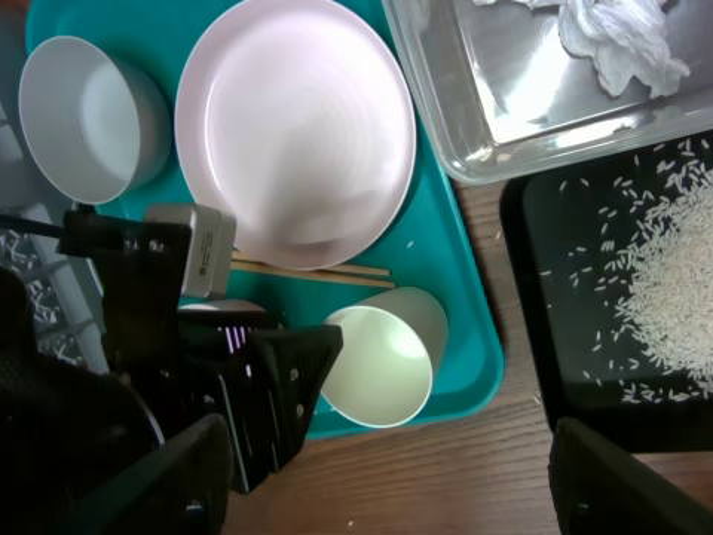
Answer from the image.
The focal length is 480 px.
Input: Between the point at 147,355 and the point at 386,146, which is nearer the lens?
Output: point at 147,355
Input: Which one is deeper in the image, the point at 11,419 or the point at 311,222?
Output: point at 311,222
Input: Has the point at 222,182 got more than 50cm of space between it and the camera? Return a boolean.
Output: False
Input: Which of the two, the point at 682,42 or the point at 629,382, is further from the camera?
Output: point at 629,382
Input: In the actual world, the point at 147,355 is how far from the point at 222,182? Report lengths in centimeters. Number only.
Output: 18.8
